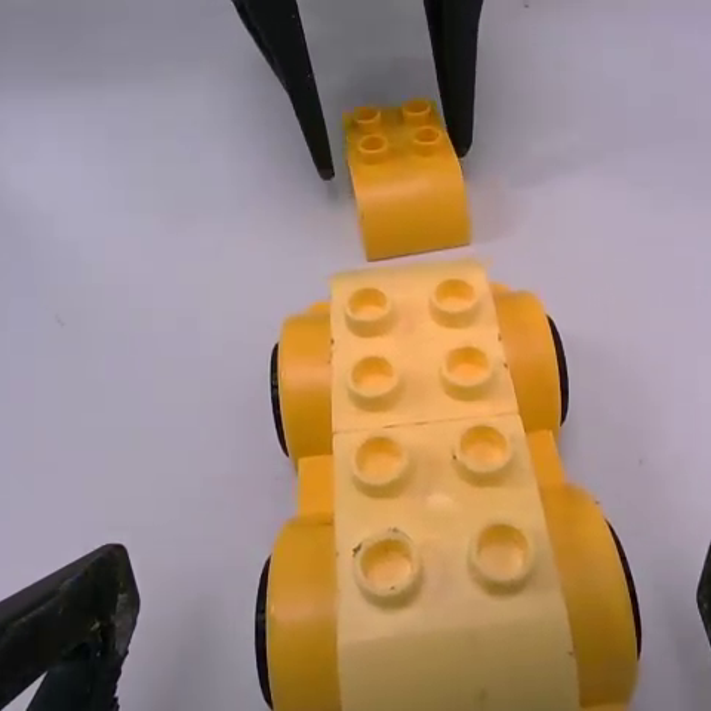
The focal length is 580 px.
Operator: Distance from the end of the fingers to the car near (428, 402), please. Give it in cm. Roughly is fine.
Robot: 3
